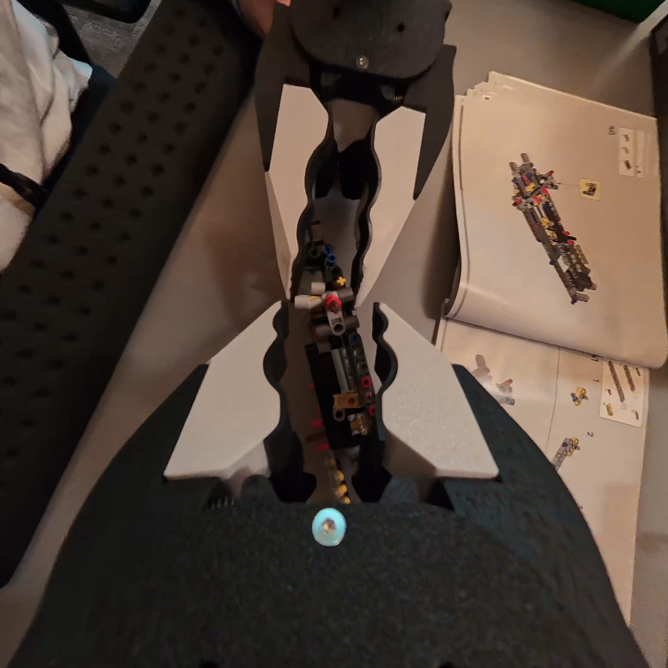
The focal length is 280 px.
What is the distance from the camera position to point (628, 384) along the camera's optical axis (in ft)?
0.804

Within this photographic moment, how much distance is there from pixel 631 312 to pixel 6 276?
1.671 ft

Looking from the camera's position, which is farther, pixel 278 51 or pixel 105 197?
pixel 105 197

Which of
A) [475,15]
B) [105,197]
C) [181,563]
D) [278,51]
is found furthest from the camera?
[475,15]

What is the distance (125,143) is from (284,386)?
0.240 metres

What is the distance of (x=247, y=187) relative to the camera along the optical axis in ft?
0.841

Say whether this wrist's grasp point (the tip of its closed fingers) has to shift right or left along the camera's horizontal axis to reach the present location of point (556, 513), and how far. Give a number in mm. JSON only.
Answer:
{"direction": "right", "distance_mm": 44}

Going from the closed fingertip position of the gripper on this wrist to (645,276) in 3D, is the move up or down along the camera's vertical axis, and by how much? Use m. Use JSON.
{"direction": "up", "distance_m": 0.038}

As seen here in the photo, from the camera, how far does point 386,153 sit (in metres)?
0.139

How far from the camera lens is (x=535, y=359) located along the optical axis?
24.3cm

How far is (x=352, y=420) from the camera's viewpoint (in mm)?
166

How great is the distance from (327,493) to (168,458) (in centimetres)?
18.7

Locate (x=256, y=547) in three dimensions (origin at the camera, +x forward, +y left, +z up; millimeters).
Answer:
(47, 13, -36)

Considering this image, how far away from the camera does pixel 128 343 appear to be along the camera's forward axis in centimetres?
22.9

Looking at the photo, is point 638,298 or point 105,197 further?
point 638,298

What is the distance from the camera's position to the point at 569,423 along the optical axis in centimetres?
23.7

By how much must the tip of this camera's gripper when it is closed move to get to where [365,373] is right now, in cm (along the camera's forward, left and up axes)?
(0.3, -1.8, -3.7)

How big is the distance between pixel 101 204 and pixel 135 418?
0.172 m

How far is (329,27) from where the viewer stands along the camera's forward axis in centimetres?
12.8

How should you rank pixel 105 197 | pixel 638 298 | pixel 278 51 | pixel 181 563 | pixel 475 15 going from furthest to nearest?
pixel 475 15 → pixel 638 298 → pixel 105 197 → pixel 278 51 → pixel 181 563

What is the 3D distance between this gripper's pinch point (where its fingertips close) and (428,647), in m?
0.129

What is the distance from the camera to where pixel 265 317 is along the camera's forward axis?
11.7 cm

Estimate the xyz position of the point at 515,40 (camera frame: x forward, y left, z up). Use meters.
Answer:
(0.299, -0.194, 0.313)

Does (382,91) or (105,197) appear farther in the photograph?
(105,197)

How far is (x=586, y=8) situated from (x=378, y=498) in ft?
1.795

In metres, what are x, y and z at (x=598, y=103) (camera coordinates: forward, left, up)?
(0.293, -0.277, 0.241)

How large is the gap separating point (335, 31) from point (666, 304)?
35.6 cm
